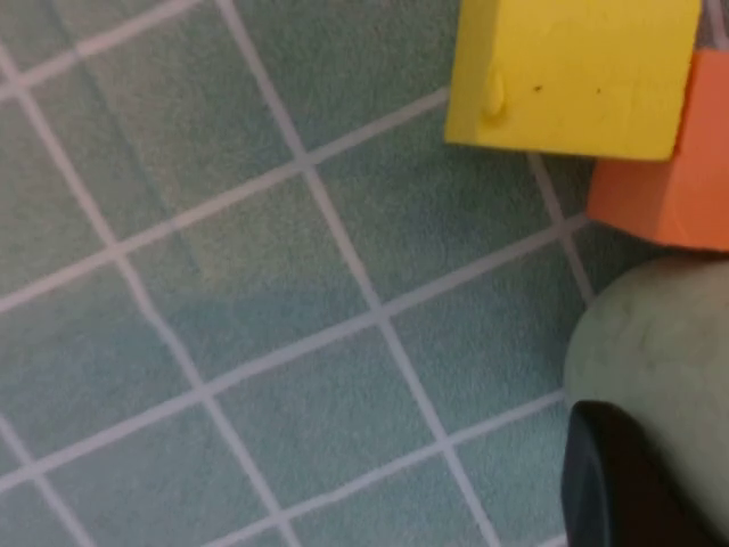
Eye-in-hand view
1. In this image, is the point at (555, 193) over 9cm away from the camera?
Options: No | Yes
Yes
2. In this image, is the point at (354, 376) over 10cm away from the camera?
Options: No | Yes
Yes
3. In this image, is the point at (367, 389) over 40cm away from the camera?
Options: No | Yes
No
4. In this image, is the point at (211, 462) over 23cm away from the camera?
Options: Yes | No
No
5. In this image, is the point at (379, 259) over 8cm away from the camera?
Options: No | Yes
Yes
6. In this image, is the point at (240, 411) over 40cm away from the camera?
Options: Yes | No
No
